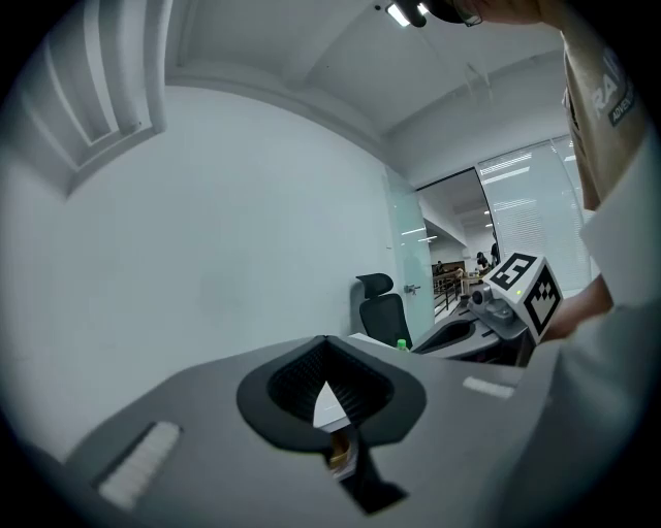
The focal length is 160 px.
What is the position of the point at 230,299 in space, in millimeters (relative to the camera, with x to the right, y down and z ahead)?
(-461, 169, 645)

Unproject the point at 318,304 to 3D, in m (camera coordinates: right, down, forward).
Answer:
(-0.069, 0.251, 0.922)

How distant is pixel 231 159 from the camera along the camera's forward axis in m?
0.691

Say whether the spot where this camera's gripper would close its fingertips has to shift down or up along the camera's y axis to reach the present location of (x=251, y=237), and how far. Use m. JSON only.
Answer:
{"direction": "up", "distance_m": 0.184}

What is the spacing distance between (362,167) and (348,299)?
49.55 inches

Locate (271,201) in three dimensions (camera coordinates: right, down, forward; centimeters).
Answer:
(-33.3, -35.1, 81.7)

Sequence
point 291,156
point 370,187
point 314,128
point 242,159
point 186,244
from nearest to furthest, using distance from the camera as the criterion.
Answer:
point 186,244, point 242,159, point 291,156, point 314,128, point 370,187

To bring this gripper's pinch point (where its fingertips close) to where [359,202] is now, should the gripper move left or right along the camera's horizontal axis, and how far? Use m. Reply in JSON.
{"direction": "right", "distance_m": 0.250}

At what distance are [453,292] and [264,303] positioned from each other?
5376 mm

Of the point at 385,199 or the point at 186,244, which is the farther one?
the point at 385,199

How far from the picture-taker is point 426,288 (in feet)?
5.726

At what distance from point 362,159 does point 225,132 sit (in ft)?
4.079

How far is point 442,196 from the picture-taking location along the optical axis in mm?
3471

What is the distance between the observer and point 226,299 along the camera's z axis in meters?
0.633

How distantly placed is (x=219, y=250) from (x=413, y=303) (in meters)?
1.741

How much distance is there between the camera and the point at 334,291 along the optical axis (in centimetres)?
100.3

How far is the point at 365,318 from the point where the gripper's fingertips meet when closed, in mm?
814

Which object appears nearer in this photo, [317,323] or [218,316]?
[218,316]

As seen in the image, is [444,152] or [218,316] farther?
[444,152]

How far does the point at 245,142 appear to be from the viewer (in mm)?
740

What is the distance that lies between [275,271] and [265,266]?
0.056 metres

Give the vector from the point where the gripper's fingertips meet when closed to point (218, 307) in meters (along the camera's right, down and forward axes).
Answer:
(-0.514, 0.149, 0.495)

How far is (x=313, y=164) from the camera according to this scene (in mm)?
1029

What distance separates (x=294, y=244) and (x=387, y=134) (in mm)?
2830

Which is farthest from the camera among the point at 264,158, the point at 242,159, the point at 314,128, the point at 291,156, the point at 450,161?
the point at 450,161

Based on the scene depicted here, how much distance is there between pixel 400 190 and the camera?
1.725 m

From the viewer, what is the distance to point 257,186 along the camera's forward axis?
77.6 cm
